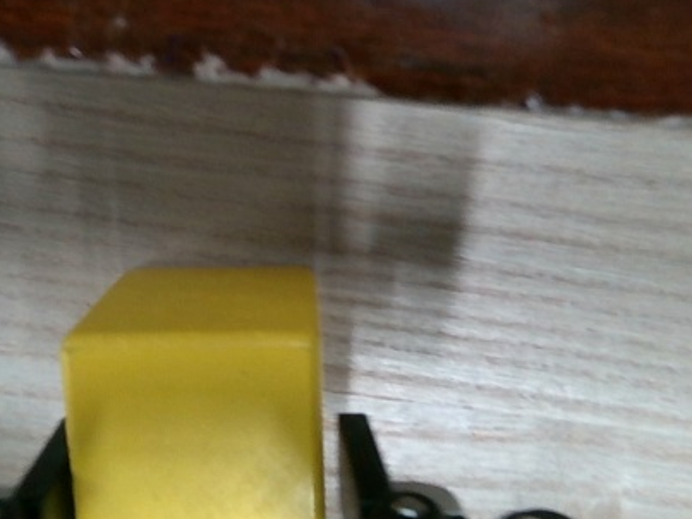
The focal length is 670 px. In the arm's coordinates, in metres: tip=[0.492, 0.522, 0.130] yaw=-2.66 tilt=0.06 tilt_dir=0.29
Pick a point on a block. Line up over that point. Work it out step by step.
Block: at (191, 370)
Spot straight below the gripper: (214, 444)
Gap right in the image ≈ 0.001 m
Gap up in the image ≈ 0.031 m
Image right, in the arm's axes = (cos(yaw), sin(yaw)) = (cos(-2.66), sin(-2.66)) = (-0.886, -0.463)
Image up, in the arm's axes = (-sin(yaw), cos(yaw)) = (0.463, -0.886)
Move = gap right * image right + gap up * image up = 0.001 * (-0.886, -0.463) + 0.031 * (0.463, -0.886) = (0.013, -0.028) m
New position = tip + move = (0.492, 0.522) + (0.013, -0.028) = (0.505, 0.494) m
Distance to move = sqrt(0.013^2 + (-0.028)^2) = 0.031 m
Lined up to begin with (within 0.02 m)? 0.031 >= 0.02, so no
